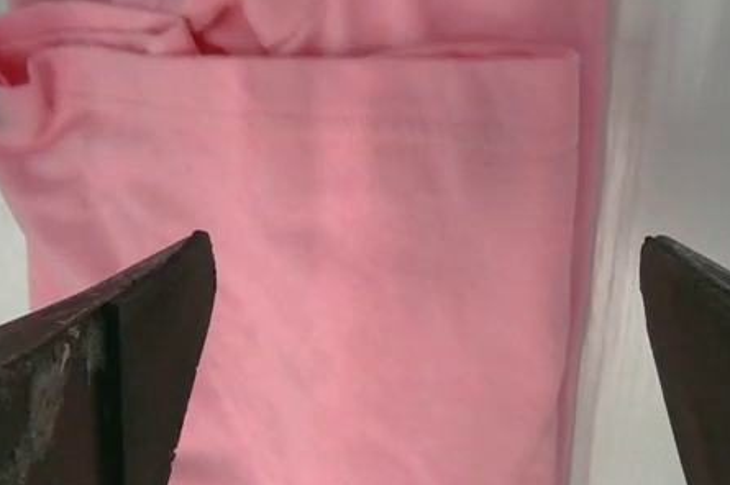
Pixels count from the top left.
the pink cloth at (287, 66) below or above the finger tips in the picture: Above.
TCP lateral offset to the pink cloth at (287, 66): Left 4.4 cm.
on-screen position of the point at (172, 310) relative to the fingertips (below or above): Below.
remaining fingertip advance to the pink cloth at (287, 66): 7.9 cm.
